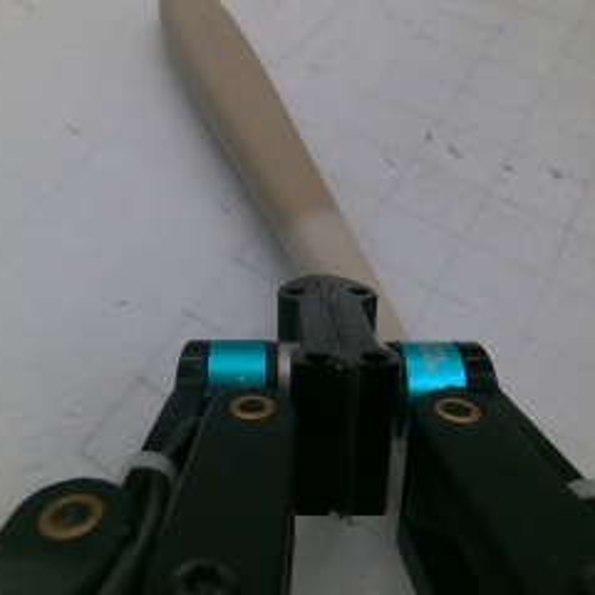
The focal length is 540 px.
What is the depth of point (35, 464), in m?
0.11
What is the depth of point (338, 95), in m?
0.18
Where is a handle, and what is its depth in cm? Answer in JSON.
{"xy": [266, 149], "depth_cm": 14.4}
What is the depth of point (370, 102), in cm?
17.4
